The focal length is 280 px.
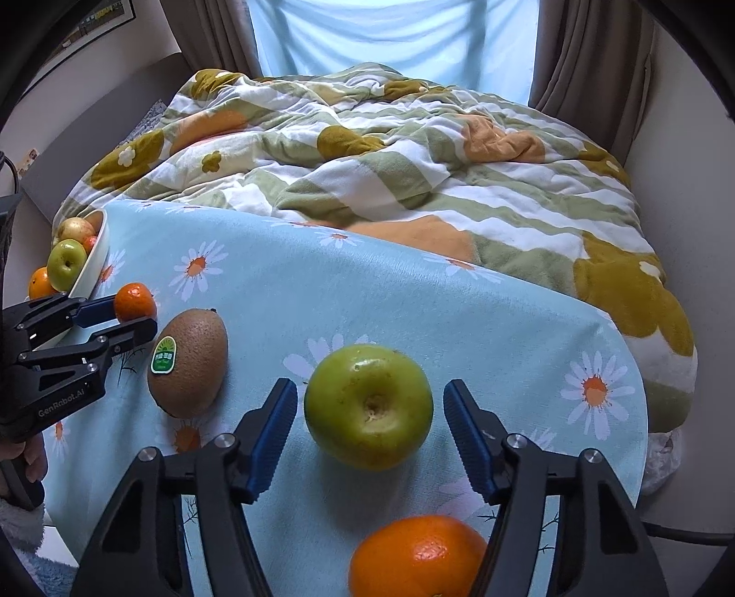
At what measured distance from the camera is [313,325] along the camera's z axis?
0.160m

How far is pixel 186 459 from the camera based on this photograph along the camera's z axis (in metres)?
0.065

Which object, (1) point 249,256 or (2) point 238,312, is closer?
(2) point 238,312

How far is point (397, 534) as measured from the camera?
0.268 ft

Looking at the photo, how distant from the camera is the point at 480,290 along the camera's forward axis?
0.532 feet

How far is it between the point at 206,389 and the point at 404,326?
112 millimetres

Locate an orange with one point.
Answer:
(415,557)

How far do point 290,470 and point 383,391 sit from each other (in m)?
0.074

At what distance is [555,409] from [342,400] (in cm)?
11.8

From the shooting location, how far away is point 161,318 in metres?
0.172

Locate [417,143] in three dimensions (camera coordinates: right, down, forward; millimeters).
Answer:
(93, -322, 460)

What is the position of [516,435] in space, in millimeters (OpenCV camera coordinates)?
(46, 38, 74)

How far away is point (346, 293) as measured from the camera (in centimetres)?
16.8

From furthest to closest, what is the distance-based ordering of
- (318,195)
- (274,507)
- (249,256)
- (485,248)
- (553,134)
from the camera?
(553,134) → (318,195) → (485,248) → (249,256) → (274,507)

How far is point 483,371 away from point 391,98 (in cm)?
91.6

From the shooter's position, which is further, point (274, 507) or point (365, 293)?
point (365, 293)

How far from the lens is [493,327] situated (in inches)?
5.93

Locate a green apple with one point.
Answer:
(368, 406)

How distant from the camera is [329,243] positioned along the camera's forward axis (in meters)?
0.189
